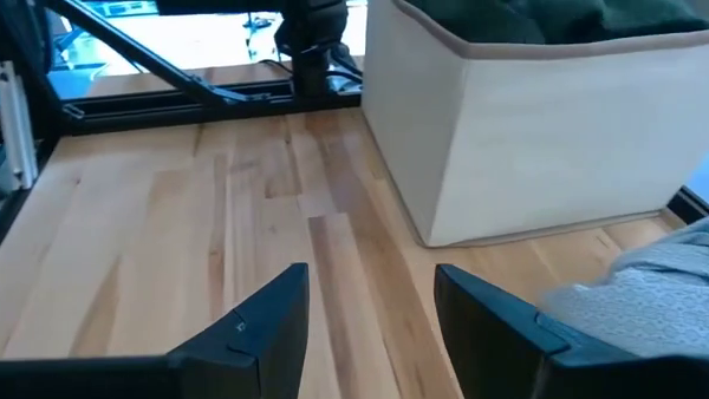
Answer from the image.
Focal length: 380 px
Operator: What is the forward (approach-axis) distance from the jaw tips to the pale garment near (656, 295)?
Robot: That'd be 14 centimetres.
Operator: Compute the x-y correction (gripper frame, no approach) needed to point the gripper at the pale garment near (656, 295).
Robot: Move the gripper 21 centimetres to the right and 9 centimetres down.
